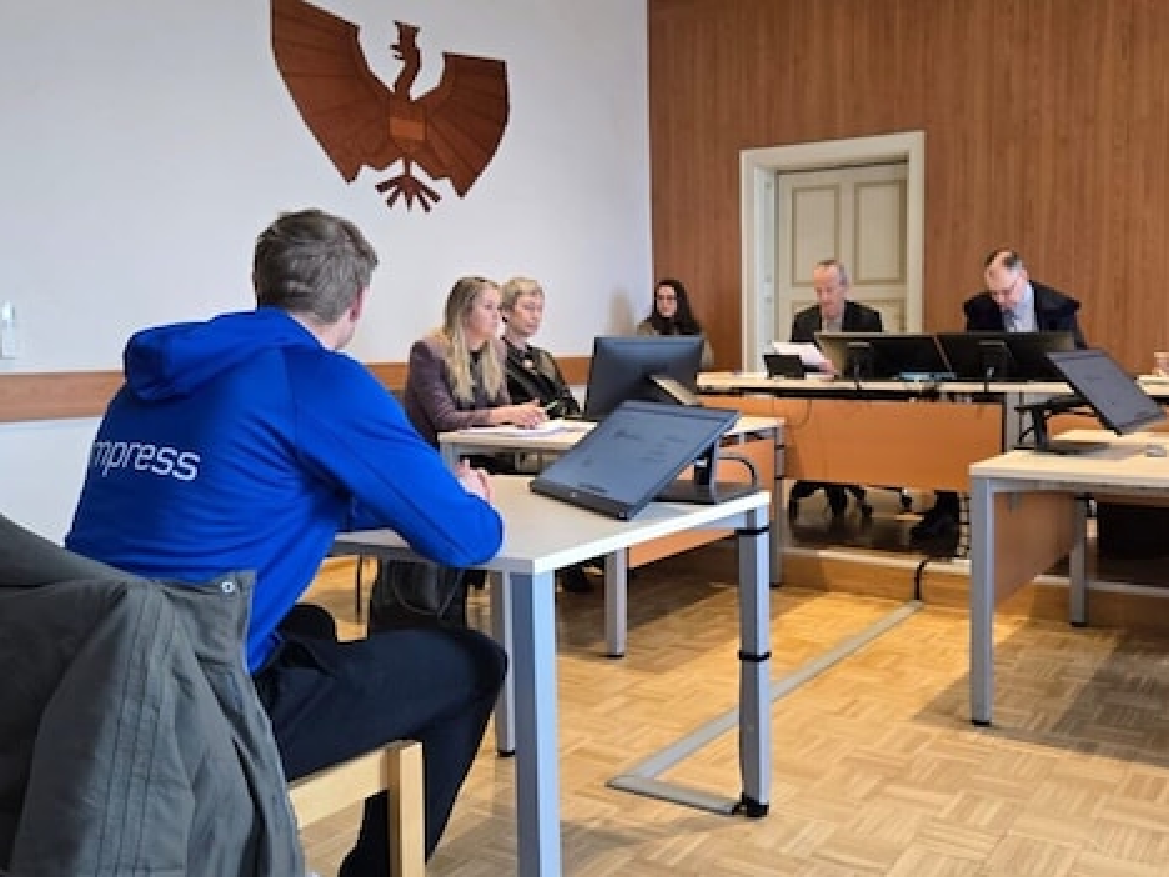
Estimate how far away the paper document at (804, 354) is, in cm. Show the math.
Edge pixels: (773, 342), (830, 367)
Real size ≈ 24.5 cm
Size in the image = √((830 − 773)² + (367 − 342)²) = 62 px
Focal length ≈ 1140 px
Distance = focal length × real size ÷ size in the image = 1140 × 24.5 ÷ 62 = 450.5 cm
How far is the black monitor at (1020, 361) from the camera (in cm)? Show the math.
Edge pixels: (976, 343), (1075, 343)
Real size ≈ 33.4 cm
Size in the image = 1075 − 976 = 99 px
Distance = focal length × real size ÷ size in the image = 1140 × 33.4 ÷ 99 = 384.6 cm
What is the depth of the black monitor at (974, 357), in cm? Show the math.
Edge pixels: (943, 355), (1012, 355)
Real size ≈ 23.6 cm
Size in the image = 1012 − 943 = 69 px
Distance = focal length × real size ÷ size in the image = 1140 × 23.6 ÷ 69 = 389.9 cm
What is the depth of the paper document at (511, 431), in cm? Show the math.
Edge pixels: (474, 433), (589, 422)
Real size ≈ 36.1 cm
Size in the image = √((589 − 474)² + (433 − 422)²) = 116 px
Distance = focal length × real size ÷ size in the image = 1140 × 36.1 ÷ 116 = 354.8 cm
